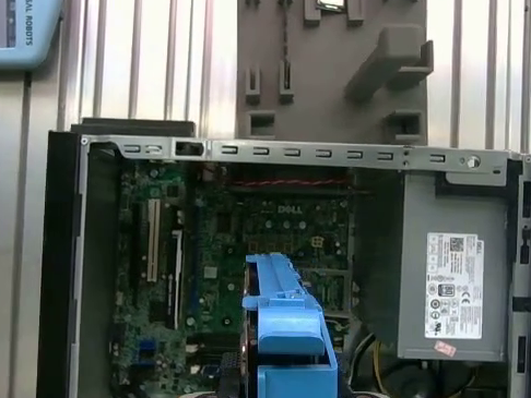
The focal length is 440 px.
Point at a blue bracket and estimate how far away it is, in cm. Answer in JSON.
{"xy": [296, 386], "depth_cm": 11.7}
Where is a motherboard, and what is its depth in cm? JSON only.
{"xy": [190, 224], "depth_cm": 41.2}
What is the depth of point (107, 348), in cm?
42.4
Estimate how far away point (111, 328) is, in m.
0.45
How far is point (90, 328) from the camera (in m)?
0.35
